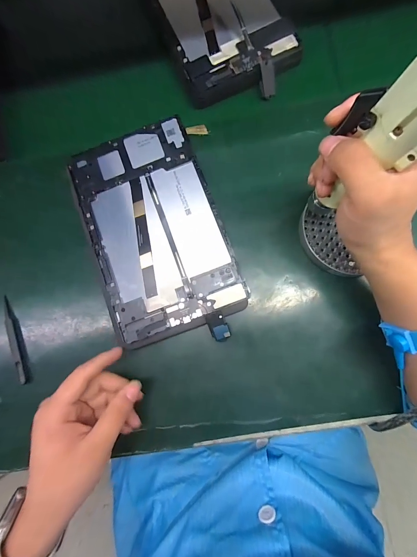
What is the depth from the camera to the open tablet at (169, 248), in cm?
30.6
